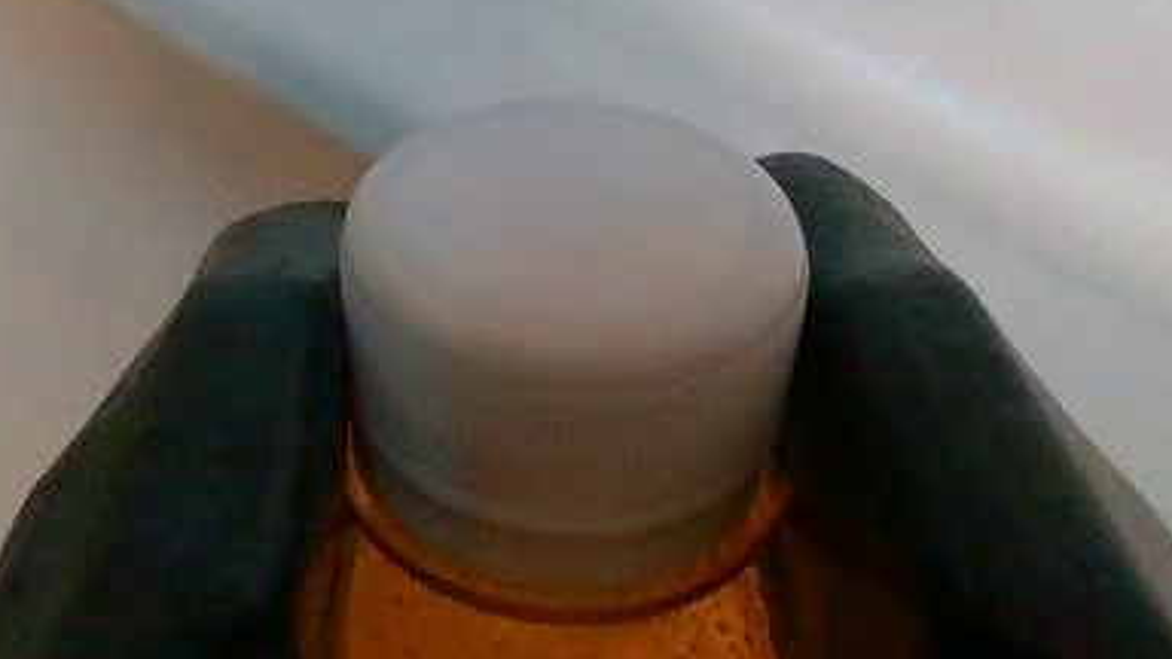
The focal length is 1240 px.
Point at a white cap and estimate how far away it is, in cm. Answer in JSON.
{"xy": [569, 270], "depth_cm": 7.2}
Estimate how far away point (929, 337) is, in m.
0.067
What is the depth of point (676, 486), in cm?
7.0
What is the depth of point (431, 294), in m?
0.070
